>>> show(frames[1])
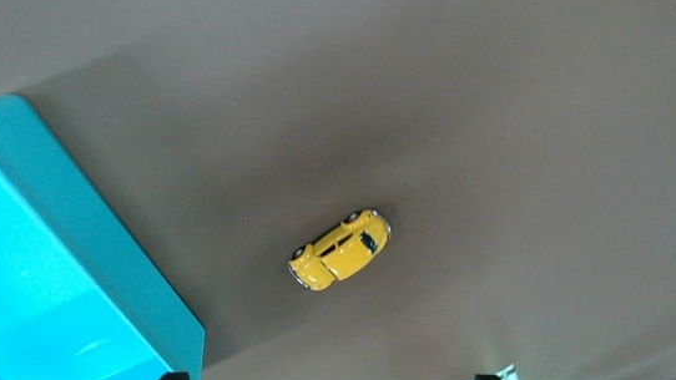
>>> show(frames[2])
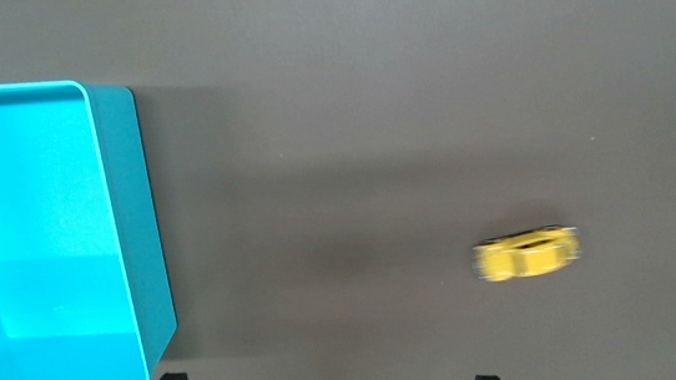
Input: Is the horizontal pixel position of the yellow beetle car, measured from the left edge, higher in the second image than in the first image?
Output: Yes.
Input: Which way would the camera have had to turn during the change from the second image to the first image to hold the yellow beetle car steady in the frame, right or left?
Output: Left.
